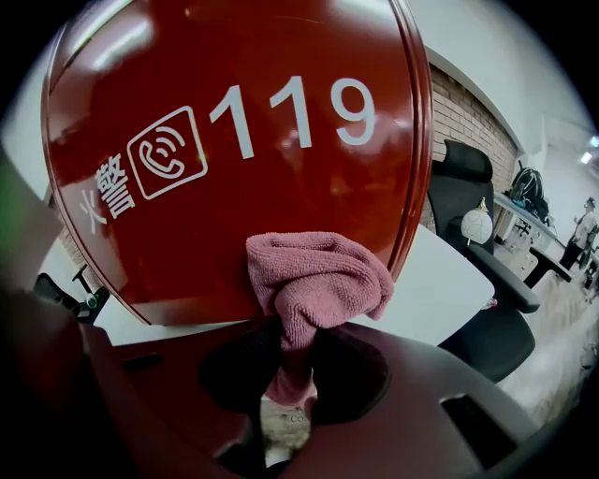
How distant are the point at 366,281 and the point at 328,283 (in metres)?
0.025

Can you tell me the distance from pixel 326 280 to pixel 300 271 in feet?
0.055

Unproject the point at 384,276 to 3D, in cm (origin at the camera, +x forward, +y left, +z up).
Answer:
(9.1, -6.2, -2.3)

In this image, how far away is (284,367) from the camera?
0.287 ft

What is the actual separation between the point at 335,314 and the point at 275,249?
2.21 inches

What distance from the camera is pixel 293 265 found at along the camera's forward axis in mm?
84

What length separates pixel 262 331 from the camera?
0.239 ft

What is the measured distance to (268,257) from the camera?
86 mm

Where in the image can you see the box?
(235,141)

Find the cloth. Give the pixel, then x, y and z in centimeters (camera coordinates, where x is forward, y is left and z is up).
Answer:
[317, 276], at (8.6, -1.2, -2.0)

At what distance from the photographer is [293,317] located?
0.257 ft

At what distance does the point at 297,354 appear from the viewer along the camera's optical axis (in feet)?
0.274

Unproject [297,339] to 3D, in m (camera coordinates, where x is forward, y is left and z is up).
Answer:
(0.080, 0.001, -0.061)

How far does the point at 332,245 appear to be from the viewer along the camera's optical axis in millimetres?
95

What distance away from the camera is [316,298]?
0.081m

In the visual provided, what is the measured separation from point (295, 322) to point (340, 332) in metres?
0.027
